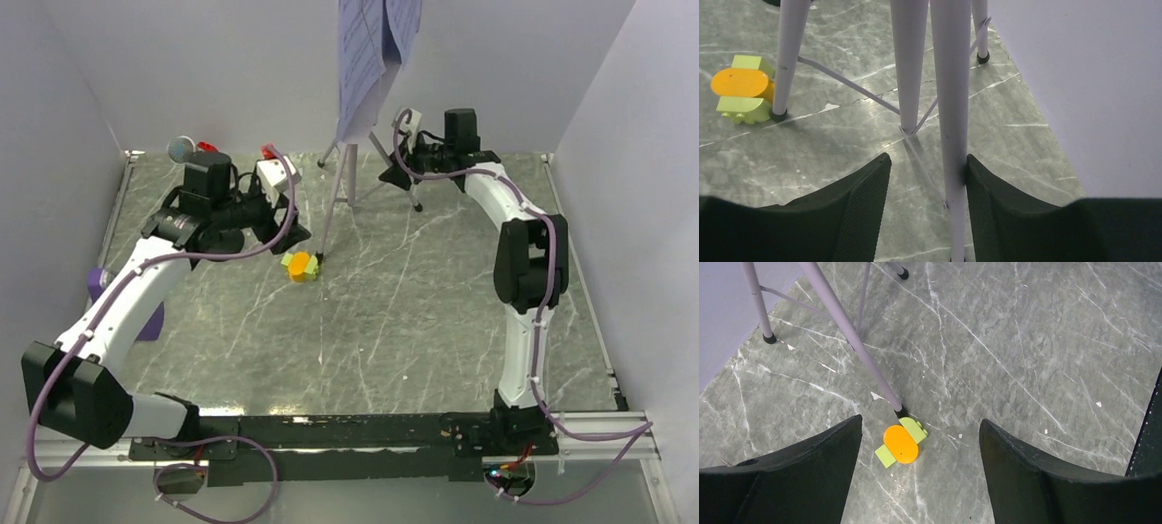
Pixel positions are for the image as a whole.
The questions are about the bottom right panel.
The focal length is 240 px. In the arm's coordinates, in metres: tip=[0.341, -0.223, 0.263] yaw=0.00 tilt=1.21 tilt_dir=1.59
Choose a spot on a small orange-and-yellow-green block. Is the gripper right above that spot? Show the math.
Small orange-and-yellow-green block: at (901, 444)
Where the gripper would land: (933, 453)
Error right in the image: about -0.048 m
Error up in the image: about 0.010 m
Image right, in the arm's axes = (cos(yaw), sin(yaw)) = (cos(0.00), sin(0.00)) = (1.000, 0.000)
Image up, in the arm's axes = (-sin(yaw), cos(yaw)) = (0.000, 1.000)
Move = error right * image right + error up * image up = -0.048 * (1.000, 0.000) + 0.010 * (0.000, 1.000) = (-0.048, 0.010) m
Target = tip + move = (0.341, -0.223) + (-0.048, 0.010) = (0.293, -0.213) m
Length of the move = sqrt((-0.048)^2 + 0.010^2) = 0.049 m
Lined up (within 0.02 m)? 0.049 >= 0.02, so no
